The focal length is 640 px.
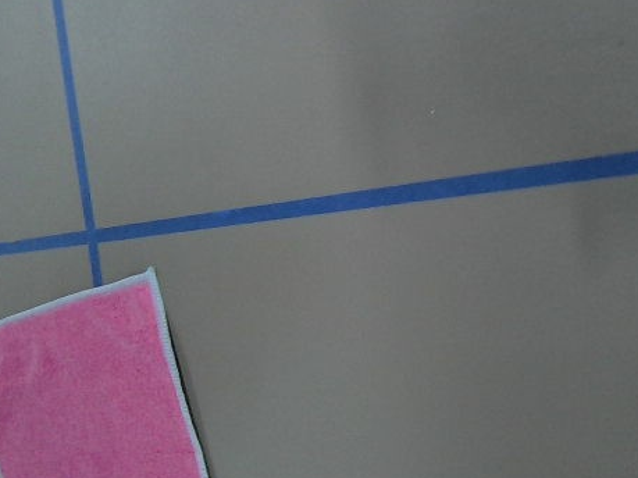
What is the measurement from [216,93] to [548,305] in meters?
0.226

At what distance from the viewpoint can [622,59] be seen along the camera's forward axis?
26.7 centimetres

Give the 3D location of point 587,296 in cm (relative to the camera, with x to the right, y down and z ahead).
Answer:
(12.2, 2.6, 28.4)

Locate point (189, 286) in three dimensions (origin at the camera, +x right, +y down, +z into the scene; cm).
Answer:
(-8.1, 3.0, 41.4)

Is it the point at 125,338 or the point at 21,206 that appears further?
the point at 21,206

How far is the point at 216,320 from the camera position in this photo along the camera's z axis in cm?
40.5

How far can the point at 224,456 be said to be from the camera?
41.2 cm

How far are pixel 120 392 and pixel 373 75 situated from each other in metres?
0.281

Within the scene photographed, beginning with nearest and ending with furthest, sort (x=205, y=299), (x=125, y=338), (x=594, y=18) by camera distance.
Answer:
(x=594, y=18) → (x=205, y=299) → (x=125, y=338)

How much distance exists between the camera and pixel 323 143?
352 mm

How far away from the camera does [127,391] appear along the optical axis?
451 millimetres

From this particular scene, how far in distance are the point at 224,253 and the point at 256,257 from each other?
0.079 ft

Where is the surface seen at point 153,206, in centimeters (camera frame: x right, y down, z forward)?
(-10.7, -2.1, 42.5)

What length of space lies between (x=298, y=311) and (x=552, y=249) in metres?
0.149

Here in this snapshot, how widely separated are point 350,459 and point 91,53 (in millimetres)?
312

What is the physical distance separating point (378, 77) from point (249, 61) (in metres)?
0.085

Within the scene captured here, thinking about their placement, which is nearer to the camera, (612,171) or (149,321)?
(612,171)

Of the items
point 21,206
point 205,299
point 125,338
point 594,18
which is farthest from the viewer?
point 21,206

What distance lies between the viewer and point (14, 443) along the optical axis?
0.526 m

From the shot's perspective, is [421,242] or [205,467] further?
[205,467]

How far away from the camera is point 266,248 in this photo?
1.244 feet

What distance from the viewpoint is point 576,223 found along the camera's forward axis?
0.931ft

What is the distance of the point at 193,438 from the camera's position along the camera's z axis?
0.422 metres
